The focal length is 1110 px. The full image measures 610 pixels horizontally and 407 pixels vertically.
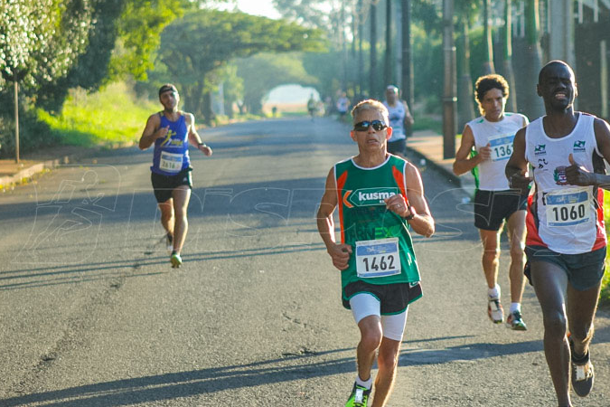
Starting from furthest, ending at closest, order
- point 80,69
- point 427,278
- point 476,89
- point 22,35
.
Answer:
point 80,69 > point 22,35 > point 427,278 > point 476,89

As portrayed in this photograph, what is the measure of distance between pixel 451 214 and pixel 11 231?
5.77 m

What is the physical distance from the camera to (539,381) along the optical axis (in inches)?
259

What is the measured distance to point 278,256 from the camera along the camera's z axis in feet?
38.6

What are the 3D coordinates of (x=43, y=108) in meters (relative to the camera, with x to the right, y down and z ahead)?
(-7.16, -2.60, 30.67)

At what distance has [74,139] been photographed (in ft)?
107

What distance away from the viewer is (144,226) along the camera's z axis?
1452cm

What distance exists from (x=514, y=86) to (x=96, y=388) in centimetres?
2634

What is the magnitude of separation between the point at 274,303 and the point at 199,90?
213 ft

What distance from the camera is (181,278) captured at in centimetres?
1049

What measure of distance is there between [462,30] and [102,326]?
39.3 metres

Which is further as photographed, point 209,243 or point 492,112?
point 209,243

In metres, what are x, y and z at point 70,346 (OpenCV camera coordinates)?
(-1.60, 0.98, 7.70)

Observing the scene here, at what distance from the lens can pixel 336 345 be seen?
7.62 meters

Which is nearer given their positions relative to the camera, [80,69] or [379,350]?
[379,350]

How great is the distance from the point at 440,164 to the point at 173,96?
43.2ft

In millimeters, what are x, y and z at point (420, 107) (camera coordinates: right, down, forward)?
(7295, -6072, 69369)

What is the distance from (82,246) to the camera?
12.8m

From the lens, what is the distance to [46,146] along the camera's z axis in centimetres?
3060

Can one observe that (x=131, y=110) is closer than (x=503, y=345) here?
No

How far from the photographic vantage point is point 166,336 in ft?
26.2

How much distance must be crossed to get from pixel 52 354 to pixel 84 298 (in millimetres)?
2106

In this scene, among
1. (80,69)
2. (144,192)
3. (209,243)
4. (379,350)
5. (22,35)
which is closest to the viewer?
(379,350)
